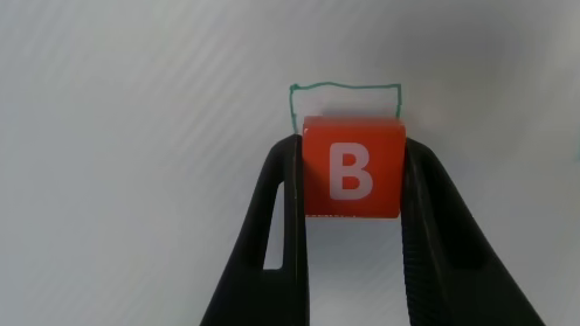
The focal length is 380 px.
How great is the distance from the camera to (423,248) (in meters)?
0.084

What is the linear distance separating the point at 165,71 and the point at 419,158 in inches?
3.54

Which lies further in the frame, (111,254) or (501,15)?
(111,254)

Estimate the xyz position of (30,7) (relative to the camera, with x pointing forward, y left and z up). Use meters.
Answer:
(0.128, 0.084, 0.051)

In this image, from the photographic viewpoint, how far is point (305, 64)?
131 mm

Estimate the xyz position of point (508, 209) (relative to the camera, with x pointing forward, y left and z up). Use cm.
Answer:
(15.0, -9.0, -1.9)

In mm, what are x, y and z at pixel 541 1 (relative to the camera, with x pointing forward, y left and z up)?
(120, -84, 54)

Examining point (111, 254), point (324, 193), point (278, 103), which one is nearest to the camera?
point (324, 193)

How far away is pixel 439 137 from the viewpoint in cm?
13.9

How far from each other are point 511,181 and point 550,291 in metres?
0.064

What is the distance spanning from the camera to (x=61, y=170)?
150 millimetres

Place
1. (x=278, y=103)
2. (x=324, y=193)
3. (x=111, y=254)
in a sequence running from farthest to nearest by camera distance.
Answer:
(x=111, y=254) → (x=278, y=103) → (x=324, y=193)

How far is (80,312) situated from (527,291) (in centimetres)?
20.4

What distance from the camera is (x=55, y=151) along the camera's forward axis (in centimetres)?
14.7

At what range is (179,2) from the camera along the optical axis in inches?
4.93

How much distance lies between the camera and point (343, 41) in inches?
5.01

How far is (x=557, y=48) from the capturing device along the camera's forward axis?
12.5 centimetres

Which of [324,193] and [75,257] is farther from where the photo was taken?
[75,257]

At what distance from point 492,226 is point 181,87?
0.135 m

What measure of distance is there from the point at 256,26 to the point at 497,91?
0.290 ft

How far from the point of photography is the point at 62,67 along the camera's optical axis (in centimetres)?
13.5

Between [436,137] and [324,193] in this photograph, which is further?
[436,137]
